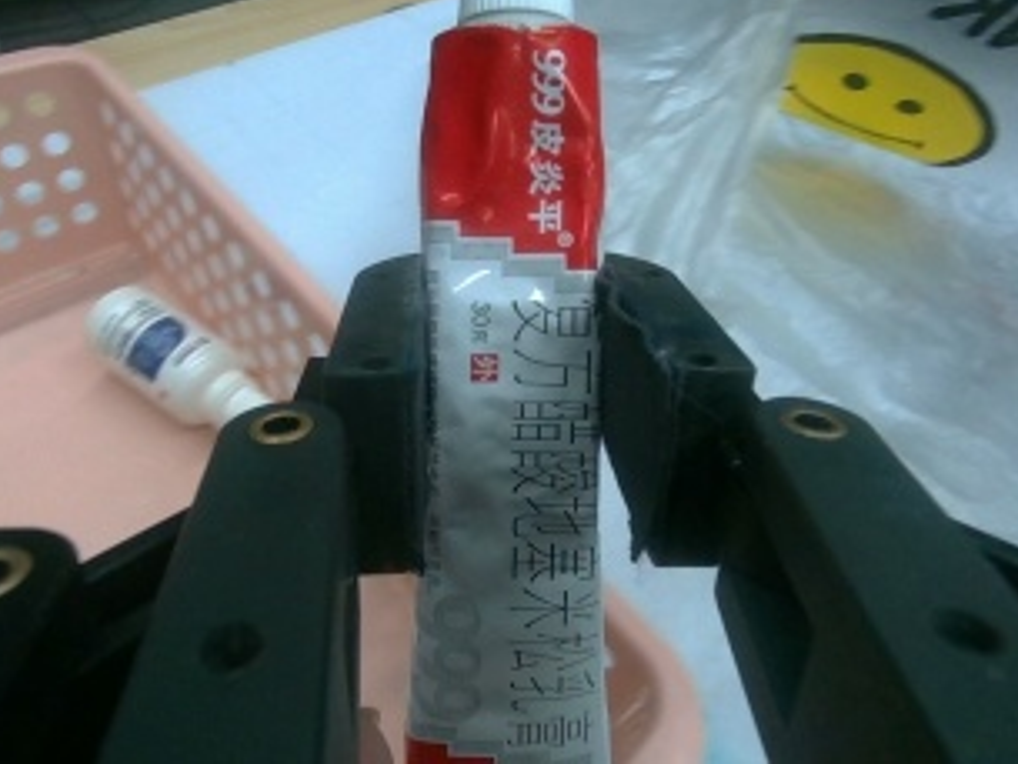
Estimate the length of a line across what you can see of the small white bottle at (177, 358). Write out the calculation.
True size ≈ 2.7 cm
Endpoints: (149, 395), (200, 328)
Size in pixels = √((200 − 149)² + (395 − 328)²) = 84 px
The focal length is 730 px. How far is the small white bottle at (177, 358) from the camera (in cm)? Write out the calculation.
Distance from the camera = focal length × true size ÷ size in pixels = 730 × 2.7 ÷ 84 = 23.5 cm
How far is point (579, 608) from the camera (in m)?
0.094
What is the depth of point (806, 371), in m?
0.299
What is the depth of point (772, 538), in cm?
6.9
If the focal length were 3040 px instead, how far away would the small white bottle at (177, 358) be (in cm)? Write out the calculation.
Distance from the camera = focal length × true size ÷ size in pixels = 3040 × 2.7 ÷ 84 = 97.7 cm
